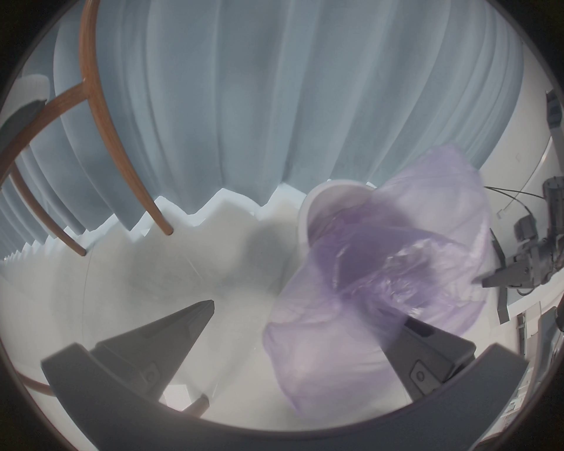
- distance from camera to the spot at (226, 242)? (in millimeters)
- 397 mm
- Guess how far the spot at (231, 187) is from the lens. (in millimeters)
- 449 mm
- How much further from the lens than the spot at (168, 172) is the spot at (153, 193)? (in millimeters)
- 81 mm
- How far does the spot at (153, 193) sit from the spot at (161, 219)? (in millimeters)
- 121 mm
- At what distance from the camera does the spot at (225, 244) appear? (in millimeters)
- 392 mm
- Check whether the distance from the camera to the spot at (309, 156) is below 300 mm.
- Nope
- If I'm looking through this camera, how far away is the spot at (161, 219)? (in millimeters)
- 325 mm
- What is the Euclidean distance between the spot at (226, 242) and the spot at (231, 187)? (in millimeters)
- 171 mm
